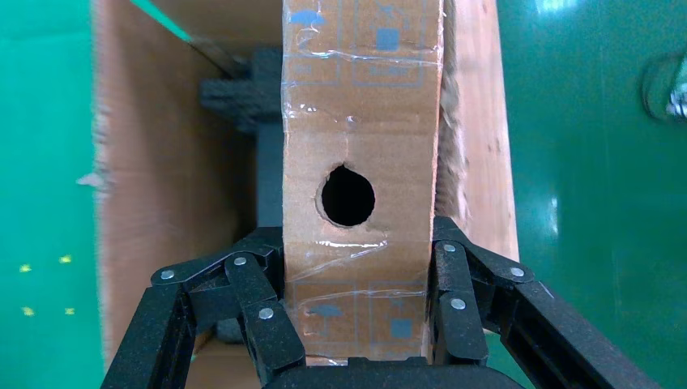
what depth is point [606, 56] at
Reply in plain English.
Answer: The depth is 466 mm.
What is the depth value of point [37, 246]? Reply in plain English.
Answer: It's roughly 520 mm from the lens.
How far is point [594, 96] from me, looking through this camera? Reply in plain English.
Answer: Approximately 473 mm.
